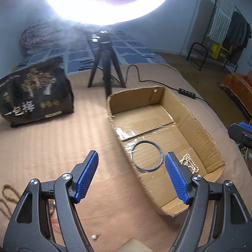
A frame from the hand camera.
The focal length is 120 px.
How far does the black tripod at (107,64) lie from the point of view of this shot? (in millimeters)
252 mm

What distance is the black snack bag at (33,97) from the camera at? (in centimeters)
22.3 cm

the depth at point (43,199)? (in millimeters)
60 mm

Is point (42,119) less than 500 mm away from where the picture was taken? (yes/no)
yes

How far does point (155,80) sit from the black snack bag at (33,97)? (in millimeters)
408 mm

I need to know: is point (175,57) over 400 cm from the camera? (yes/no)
no

